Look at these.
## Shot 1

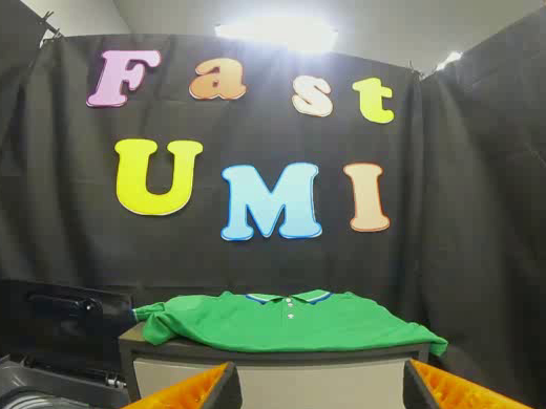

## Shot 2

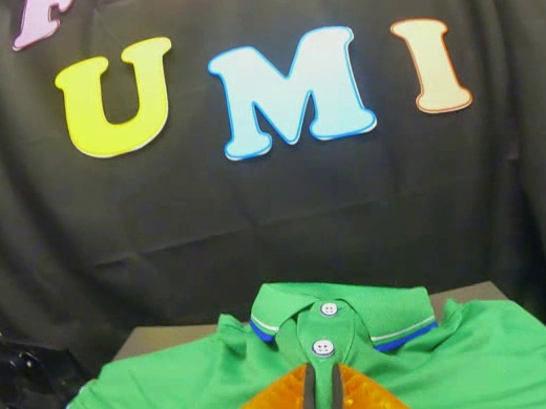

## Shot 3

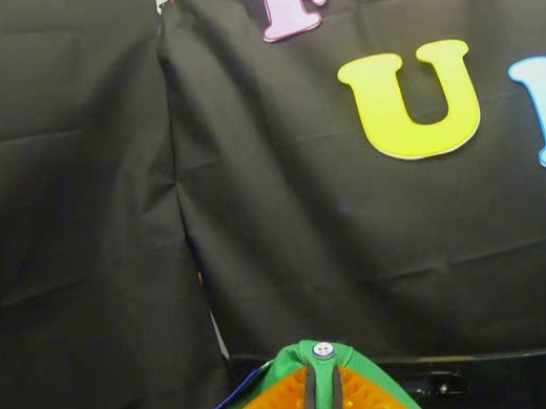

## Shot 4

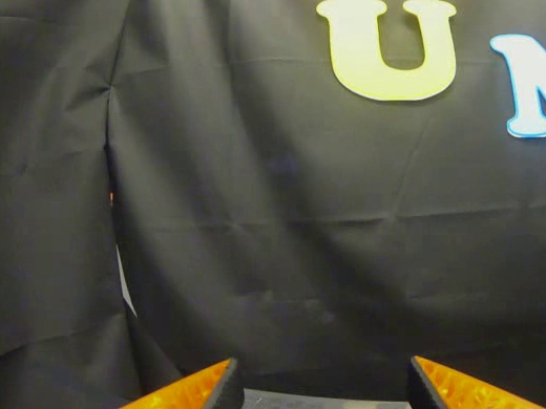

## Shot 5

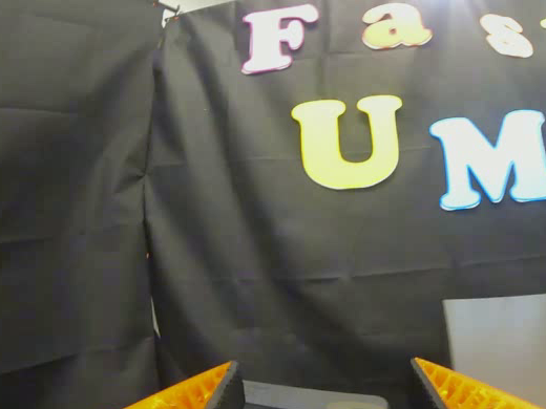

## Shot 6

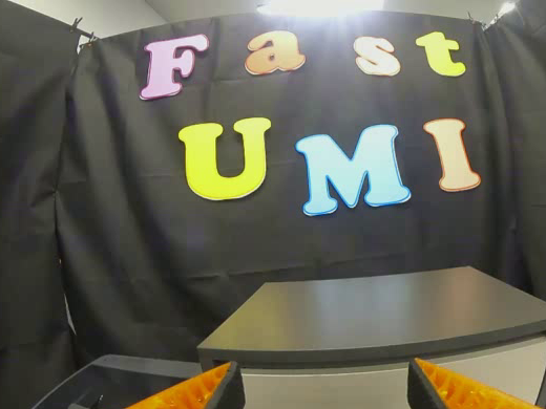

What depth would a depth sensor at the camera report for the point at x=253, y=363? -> 0.29 meters
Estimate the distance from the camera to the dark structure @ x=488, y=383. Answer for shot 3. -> 0.23 meters
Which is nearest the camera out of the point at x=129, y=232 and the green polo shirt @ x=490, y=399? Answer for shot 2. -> The green polo shirt @ x=490, y=399
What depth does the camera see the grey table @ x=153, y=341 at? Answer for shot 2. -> 0.31 meters
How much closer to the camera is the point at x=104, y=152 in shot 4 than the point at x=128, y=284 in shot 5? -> 0.23 meters
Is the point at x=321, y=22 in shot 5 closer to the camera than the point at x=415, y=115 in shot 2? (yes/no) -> No
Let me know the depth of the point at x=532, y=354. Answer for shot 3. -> 0.21 meters
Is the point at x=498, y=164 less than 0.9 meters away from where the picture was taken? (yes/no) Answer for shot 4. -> Yes
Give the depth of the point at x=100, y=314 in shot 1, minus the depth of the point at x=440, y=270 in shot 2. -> -0.22 meters
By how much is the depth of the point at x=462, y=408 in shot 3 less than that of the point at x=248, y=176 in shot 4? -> 0.46 meters
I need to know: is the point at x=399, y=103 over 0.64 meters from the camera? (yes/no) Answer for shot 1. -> Yes
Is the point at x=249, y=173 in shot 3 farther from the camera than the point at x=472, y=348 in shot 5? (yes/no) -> Yes
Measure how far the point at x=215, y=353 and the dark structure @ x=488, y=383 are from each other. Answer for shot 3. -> 0.70 meters
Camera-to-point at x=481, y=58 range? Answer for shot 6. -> 1.09 meters
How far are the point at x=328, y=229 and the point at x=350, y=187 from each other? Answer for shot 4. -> 0.11 meters
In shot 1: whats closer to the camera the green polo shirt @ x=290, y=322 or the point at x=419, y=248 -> The green polo shirt @ x=290, y=322
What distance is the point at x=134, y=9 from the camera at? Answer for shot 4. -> 0.67 meters
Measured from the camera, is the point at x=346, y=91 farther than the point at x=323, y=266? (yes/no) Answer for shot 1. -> Yes
